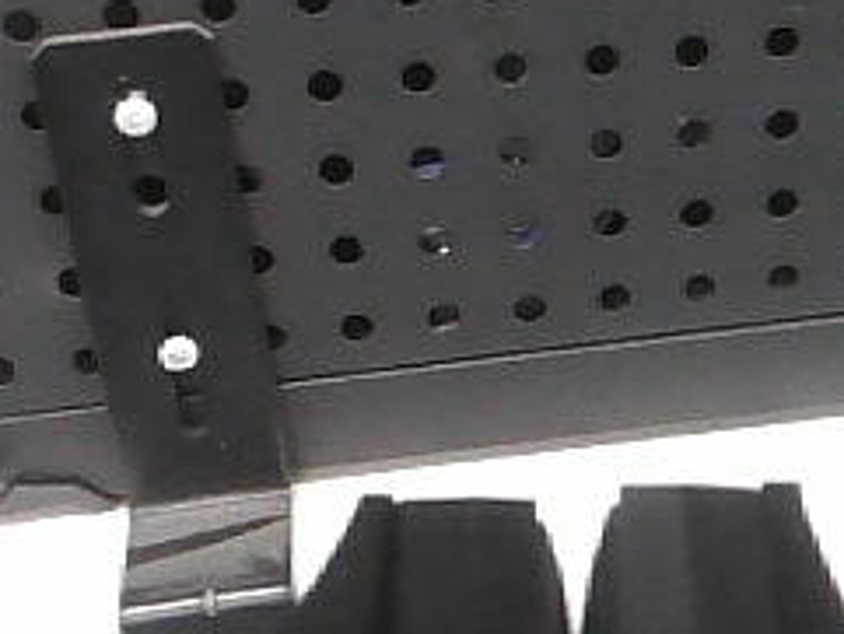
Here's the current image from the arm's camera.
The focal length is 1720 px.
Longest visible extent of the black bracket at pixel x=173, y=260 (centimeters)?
10 cm
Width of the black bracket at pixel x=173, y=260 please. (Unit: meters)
0.03 m
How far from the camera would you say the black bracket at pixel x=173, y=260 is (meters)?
0.30 m
